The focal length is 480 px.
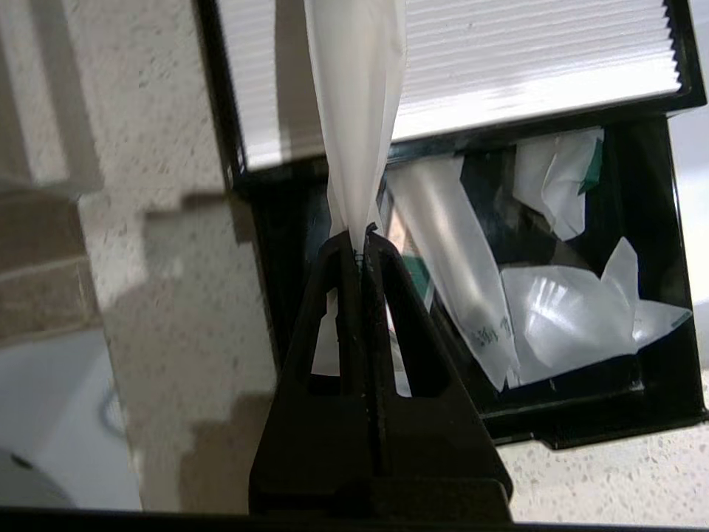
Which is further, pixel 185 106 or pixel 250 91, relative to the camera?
pixel 185 106

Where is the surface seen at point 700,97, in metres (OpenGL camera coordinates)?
(0.154, 0.075, -0.226)

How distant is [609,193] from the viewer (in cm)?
28.1

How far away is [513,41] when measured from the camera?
0.220 meters

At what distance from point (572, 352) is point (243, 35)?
8.80 inches

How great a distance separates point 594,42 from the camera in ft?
0.735

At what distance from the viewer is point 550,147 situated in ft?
0.824

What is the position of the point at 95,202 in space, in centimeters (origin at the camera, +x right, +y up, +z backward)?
(-15.0, 3.7, -26.6)

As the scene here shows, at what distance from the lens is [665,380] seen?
267 millimetres

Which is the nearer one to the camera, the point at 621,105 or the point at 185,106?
the point at 621,105

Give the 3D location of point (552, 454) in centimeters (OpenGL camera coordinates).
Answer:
(11.5, -11.0, -28.8)

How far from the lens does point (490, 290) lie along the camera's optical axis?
251 mm

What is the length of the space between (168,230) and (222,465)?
14.0 cm

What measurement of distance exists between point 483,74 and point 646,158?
0.110 meters

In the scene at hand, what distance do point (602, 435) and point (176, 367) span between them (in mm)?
225

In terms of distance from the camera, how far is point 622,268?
243 mm

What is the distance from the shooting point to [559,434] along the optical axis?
9.74 inches

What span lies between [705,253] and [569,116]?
0.487 feet

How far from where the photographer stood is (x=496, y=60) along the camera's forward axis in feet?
0.720

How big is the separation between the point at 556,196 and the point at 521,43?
0.074 meters

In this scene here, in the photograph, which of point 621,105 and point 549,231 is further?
point 549,231
